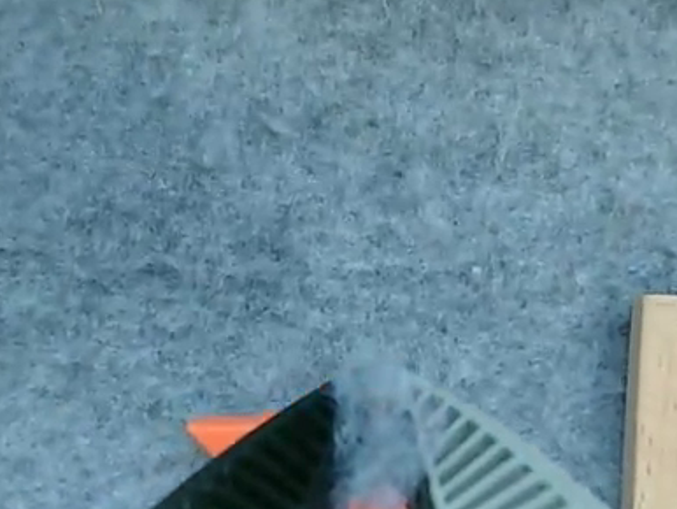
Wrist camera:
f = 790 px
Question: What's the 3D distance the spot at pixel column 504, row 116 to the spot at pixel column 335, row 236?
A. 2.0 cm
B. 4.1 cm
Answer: B

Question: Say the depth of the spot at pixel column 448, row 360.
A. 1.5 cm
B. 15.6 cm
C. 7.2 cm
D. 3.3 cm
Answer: B

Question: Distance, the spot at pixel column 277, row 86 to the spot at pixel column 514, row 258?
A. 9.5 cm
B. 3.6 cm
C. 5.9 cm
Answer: C

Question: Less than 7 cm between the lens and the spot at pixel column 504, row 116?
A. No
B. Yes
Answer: A

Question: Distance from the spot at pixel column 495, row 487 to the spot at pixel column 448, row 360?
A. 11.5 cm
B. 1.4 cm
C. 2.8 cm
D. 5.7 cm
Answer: D

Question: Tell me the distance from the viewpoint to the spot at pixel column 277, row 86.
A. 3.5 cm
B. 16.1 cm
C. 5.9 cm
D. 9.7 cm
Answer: B

